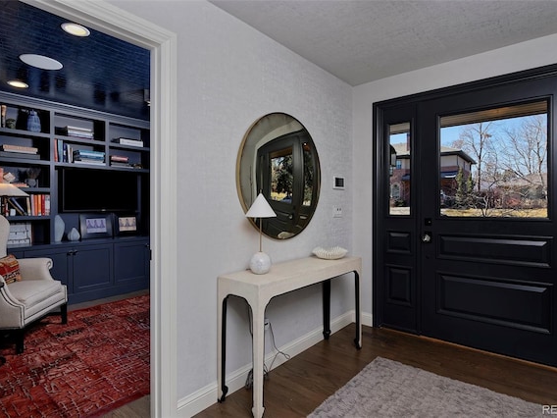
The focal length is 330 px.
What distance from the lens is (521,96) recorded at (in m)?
2.58

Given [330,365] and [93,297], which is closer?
[330,365]

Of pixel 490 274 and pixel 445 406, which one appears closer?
pixel 445 406

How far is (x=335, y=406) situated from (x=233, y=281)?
0.98m

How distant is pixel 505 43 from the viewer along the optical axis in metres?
2.58

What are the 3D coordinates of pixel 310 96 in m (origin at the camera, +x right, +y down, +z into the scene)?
(0.29, -1.01, 2.96)

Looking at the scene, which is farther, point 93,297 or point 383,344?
point 93,297

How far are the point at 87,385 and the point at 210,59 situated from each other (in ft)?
7.67

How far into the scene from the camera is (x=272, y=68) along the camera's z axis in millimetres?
2574

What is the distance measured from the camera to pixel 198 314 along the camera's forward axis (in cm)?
206

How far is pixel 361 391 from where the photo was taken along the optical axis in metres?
2.17

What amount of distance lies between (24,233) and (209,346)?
3339 mm

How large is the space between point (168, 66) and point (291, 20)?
0.97 meters

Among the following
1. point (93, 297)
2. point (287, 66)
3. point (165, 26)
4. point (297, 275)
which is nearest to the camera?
point (165, 26)

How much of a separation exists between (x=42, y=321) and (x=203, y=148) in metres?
2.99

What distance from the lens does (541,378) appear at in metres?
2.31

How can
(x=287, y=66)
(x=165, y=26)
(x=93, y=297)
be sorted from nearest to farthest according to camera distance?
(x=165, y=26)
(x=287, y=66)
(x=93, y=297)

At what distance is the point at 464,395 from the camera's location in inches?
82.4

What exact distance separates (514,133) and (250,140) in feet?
7.09

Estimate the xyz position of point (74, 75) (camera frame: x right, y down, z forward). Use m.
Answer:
(-2.00, -1.31, 3.34)

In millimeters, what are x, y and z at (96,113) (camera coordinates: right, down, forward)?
(-2435, -1284, 4556)

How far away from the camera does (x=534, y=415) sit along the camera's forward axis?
187 centimetres

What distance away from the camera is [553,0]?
2.02m
